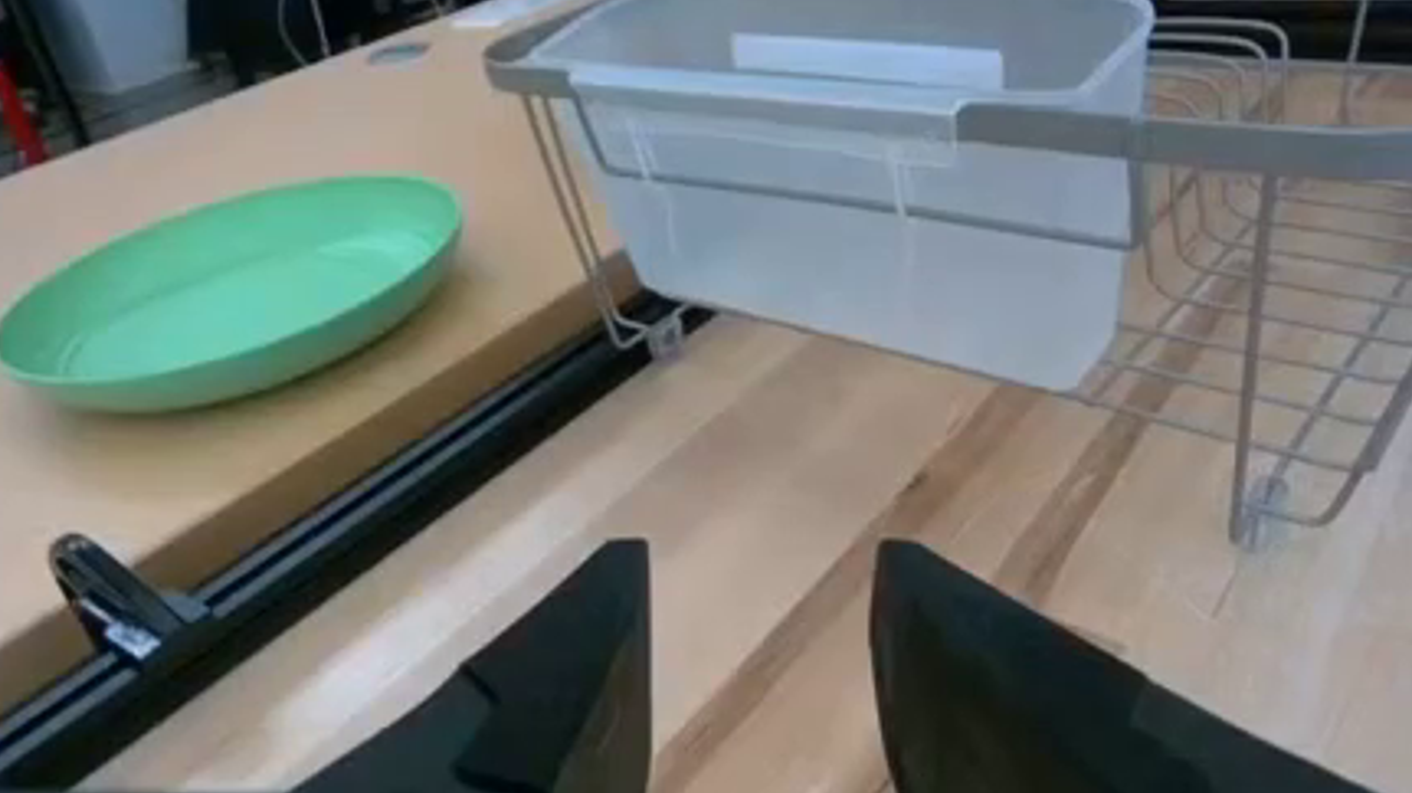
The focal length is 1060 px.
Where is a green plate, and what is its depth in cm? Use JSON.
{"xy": [234, 296], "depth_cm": 64.5}
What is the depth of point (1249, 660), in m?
0.282
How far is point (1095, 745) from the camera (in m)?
0.064
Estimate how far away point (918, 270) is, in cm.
32.1
